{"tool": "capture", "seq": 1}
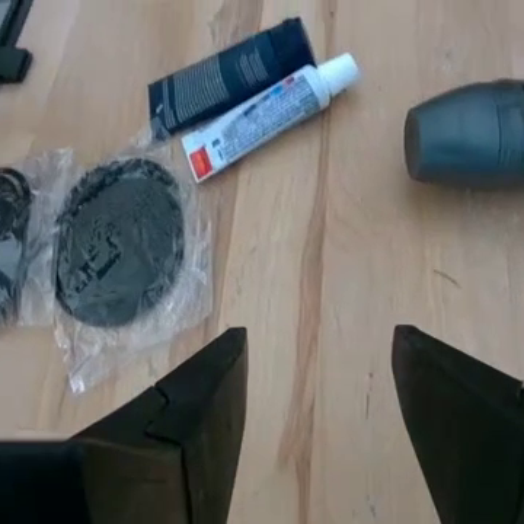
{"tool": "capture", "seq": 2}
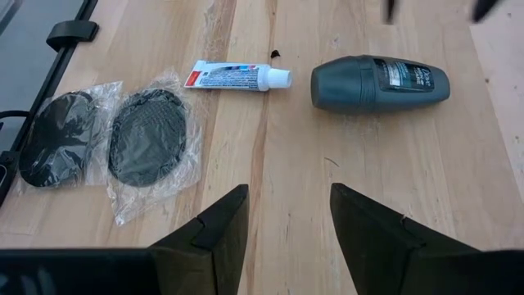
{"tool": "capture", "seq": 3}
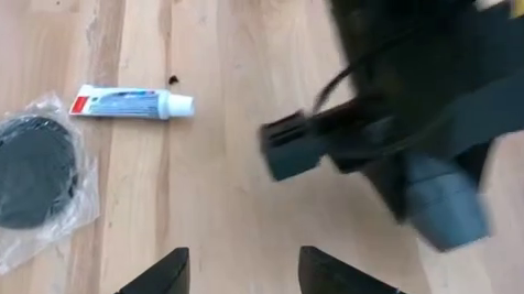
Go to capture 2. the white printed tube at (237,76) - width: 2.6 cm
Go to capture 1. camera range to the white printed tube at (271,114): 24.4 cm
